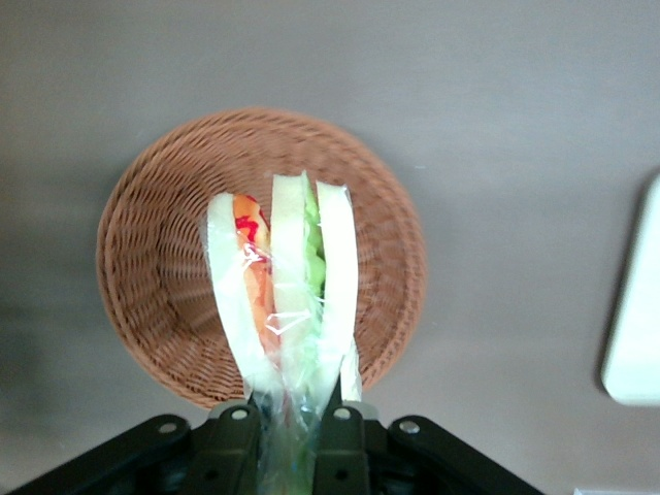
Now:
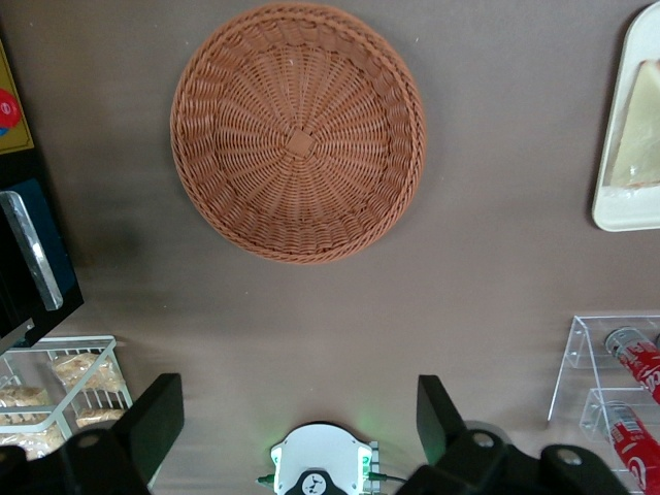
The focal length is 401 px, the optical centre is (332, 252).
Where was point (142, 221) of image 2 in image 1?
[47, 336]
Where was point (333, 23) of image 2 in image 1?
[325, 141]
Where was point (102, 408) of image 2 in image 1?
out of view
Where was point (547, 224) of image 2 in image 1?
[550, 384]
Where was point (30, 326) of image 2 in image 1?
out of view
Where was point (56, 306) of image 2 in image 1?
out of view
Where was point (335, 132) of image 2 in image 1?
hidden
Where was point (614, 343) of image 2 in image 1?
out of view
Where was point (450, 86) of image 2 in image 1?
[452, 221]
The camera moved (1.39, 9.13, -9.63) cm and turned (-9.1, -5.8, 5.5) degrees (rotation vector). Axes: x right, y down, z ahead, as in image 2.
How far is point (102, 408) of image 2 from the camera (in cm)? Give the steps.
Match in image 1: out of view, so can't triangulate
Depth ~ 70.1 cm
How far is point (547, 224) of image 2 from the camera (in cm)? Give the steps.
Match in image 1: (550, 384)
Lens distortion: small
Corrected for the turn = (550, 384) rotated by (9.1, 5.8, -5.5) degrees = (606, 299)
Shift in y = 299 - 224 = 75 px
Pixels from centre = 299 - 252 = 47 px
Depth = (focal length * move down - pixels from centre * move ahead) / shift = (401 * 9.13 - 47 * (-9.63)) / 75 = (3661.13 - (-452.61)) / 75 = 4113.74 / 75 = 54.8 cm
